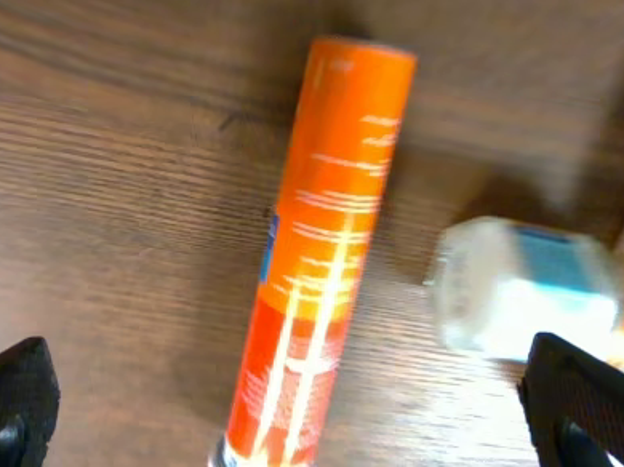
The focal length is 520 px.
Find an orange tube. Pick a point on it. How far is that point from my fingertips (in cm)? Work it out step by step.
Where the fingertips would meet: pixel (290, 364), depth ≈ 9.5 cm
Orange tube: pixel (359, 74), depth ≈ 13.4 cm
Forward = object depth - fingertip depth = 13.4 - 9.5 = 3.9 cm
Right of the fingertips ≈ 1.7 cm
Down from the fingertips ≈ -6.1 cm
Distance = sqrt(forward^2 + right^2 + down^2) = sqrt(3.9^2 + 1.7^2 + (-6.1)^2) = 7.4 cm
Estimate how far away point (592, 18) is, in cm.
17.0
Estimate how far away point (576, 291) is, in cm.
14.5
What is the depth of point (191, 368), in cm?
17.7
